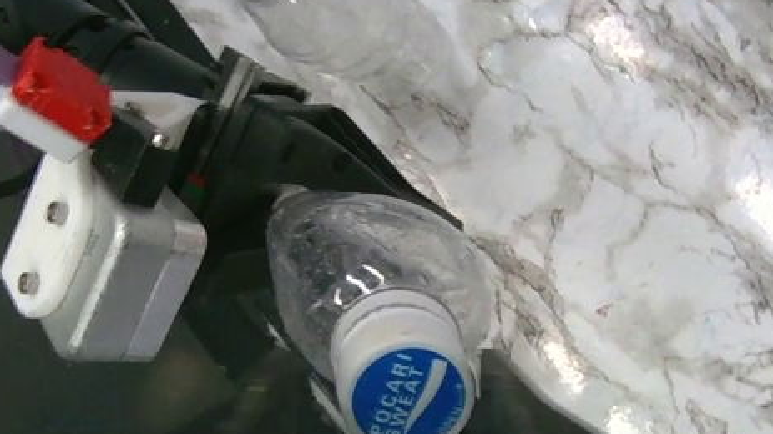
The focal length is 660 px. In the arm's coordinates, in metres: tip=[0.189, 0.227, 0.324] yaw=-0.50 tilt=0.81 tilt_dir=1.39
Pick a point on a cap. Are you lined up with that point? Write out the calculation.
Cap: pixel (401, 364)
Going straight down, the gripper lands at: (388, 362)
Error right in the picture ≈ 0.007 m
Error up in the picture ≈ 0.002 m
Picture right, in the arm's axes = (cos(yaw), sin(yaw)) = (cos(-0.50), sin(-0.50)) = (0.878, -0.479)
Picture up, in the arm's axes = (-sin(yaw), cos(yaw)) = (0.479, 0.878)
Move = error right × picture right + error up × picture up = 0.007 × (0.878, -0.479) + 0.002 × (0.479, 0.878) = (0.007, -0.002) m
New position = tip + move = (0.189, 0.227) + (0.007, -0.002) = (0.196, 0.225) m
Length of the move = √(0.007² + (-0.002)²) = 0.007 m
Lined up (within 0.02 m)? 0.007 < 0.02, so yes
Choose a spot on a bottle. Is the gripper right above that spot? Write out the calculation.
Bottle: pixel (379, 284)
Going straight down, the gripper lands at: (388, 362)
Error right in the picture ≈ -0.008 m
Error up in the picture ≈ 0.016 m
Picture right, in the arm's axes = (cos(yaw), sin(yaw)) = (cos(-0.50), sin(-0.50)) = (0.878, -0.479)
Picture up, in the arm's axes = (-sin(yaw), cos(yaw)) = (0.479, 0.878)
Move = error right × picture right + error up × picture up = -0.008 × (0.878, -0.479) + 0.016 × (0.479, 0.878) = (0.001, 0.018) m
New position = tip + move = (0.189, 0.227) + (0.001, 0.018) = (0.190, 0.245) m
Length of the move = √(0.001² + 0.018²) = 0.018 m
Lined up (within 0.02 m)? 0.018 < 0.02, so yes
